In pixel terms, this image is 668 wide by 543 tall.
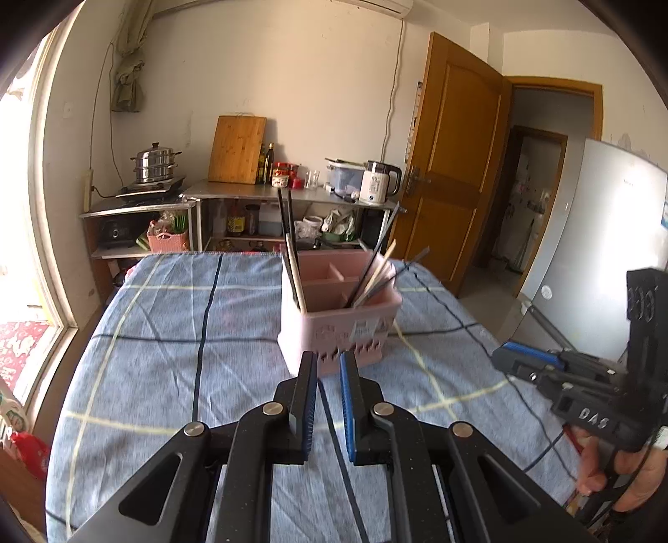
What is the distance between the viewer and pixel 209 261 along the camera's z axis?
553 mm

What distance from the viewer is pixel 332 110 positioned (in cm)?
135.6

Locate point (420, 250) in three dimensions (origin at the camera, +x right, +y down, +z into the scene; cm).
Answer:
(61.7, -28.9, 168.1)

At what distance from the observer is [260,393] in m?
0.297

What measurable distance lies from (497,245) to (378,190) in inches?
105.54

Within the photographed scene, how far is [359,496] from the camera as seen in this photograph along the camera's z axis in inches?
8.00

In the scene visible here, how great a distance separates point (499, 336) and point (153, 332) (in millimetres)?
2199

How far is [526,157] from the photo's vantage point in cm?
234.5

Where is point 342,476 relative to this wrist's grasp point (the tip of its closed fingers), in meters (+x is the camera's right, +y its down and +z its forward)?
(0.013, 0.161, 0.092)

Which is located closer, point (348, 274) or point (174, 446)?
point (174, 446)

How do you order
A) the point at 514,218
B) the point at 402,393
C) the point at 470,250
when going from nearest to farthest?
the point at 402,393
the point at 470,250
the point at 514,218

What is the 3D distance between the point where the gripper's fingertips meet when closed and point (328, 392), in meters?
0.211

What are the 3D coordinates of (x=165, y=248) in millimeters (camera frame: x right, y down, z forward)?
(-860, -229, 1120)

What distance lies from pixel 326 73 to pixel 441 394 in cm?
178.9

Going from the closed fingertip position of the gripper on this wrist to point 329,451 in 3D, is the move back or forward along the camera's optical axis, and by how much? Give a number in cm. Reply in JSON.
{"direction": "forward", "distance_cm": 11.7}

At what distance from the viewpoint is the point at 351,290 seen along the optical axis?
0.341 metres

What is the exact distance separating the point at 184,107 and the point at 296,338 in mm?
1688

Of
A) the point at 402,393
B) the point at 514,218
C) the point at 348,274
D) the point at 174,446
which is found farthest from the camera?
the point at 514,218

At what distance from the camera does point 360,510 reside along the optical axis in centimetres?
18.9

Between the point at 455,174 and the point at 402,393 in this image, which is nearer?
the point at 402,393

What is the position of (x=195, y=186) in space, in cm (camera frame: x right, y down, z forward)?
(-74.8, -58.1, 118.7)

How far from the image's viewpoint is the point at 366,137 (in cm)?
150.2

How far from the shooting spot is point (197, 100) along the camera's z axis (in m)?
1.097

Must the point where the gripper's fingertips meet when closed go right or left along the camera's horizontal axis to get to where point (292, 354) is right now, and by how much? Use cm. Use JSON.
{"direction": "left", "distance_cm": 5.1}

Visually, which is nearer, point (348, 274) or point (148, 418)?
point (148, 418)

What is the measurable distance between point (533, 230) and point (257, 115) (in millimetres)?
3898

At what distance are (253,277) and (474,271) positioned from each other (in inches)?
118.65
